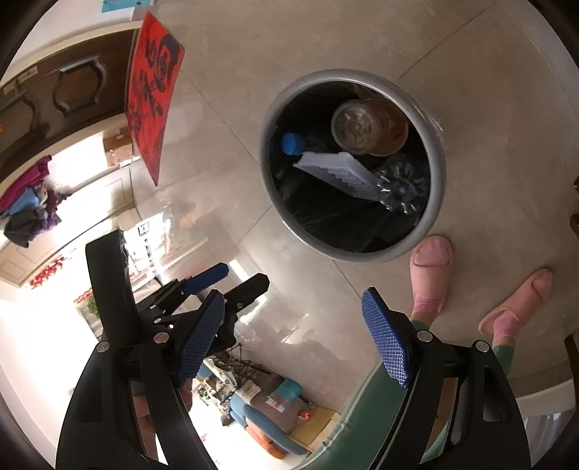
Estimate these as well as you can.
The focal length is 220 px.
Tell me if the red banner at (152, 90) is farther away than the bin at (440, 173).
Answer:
yes
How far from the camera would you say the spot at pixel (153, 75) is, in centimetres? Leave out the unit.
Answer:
76.0
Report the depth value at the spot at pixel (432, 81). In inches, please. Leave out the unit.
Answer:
9.9
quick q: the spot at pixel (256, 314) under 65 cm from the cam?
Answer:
no
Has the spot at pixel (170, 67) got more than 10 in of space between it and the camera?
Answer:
yes
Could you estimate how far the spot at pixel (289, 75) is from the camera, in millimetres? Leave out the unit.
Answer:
407
